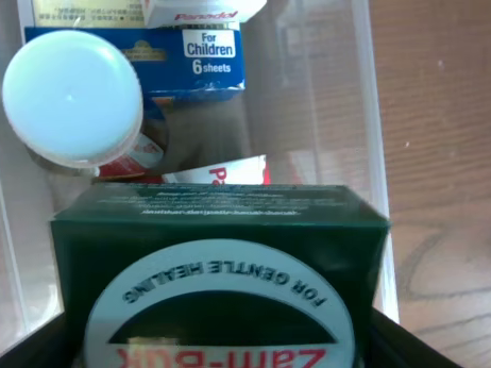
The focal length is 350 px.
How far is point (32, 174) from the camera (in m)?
0.18
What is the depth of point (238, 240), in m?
0.06
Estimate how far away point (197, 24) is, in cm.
16.1
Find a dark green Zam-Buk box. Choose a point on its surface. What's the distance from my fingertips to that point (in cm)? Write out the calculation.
Where the fingertips would meet: pixel (206, 314), depth ≈ 9.5 cm
Dark green Zam-Buk box: pixel (220, 274), depth ≈ 6.5 cm
Ahead = object depth − fingertip depth = 6.5 − 9.5 = -3.0 cm
Right of the fingertips ≈ 0.3 cm
Down from the fingertips ≈ -1.8 cm
Distance = √(ahead² + right² + down²) = √((-3.0)² + 0.3² + (-1.8)²) = 3.5 cm
